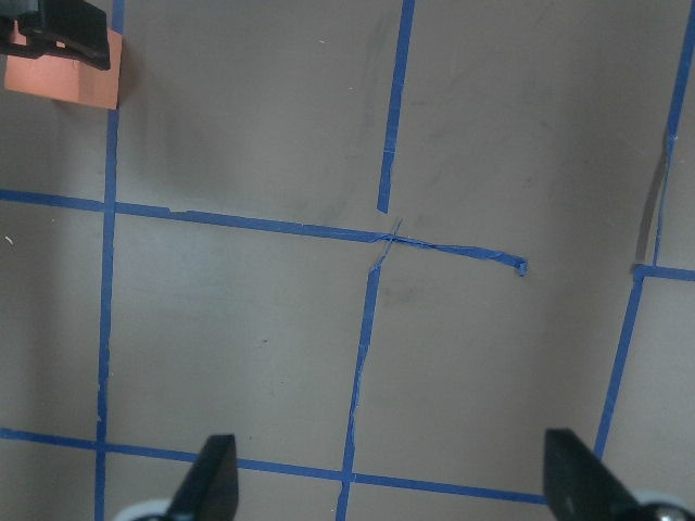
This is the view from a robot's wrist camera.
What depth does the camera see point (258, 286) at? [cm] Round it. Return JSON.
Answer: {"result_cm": 46}
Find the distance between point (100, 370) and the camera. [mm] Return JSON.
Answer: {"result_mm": 483}
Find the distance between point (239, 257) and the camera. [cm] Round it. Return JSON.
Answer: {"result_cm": 46}
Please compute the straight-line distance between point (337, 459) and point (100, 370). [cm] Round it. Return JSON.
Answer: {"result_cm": 24}
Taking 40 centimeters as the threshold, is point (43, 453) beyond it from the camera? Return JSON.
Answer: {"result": true}
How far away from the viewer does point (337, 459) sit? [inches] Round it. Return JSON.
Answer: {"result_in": 19}
